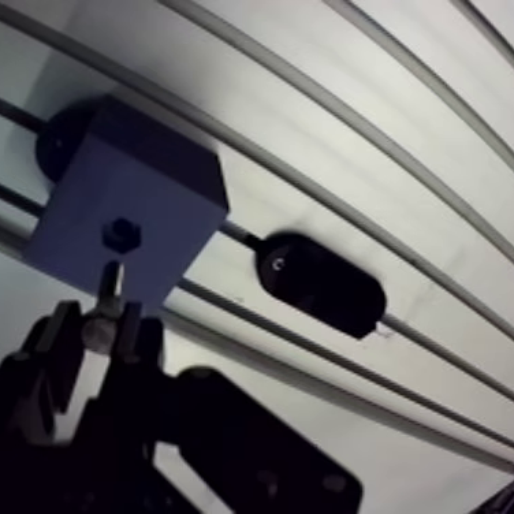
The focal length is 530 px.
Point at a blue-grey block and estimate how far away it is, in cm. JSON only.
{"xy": [141, 177], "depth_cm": 23.0}
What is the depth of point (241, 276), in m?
0.346
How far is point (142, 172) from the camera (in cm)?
22.9
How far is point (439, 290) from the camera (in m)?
0.360
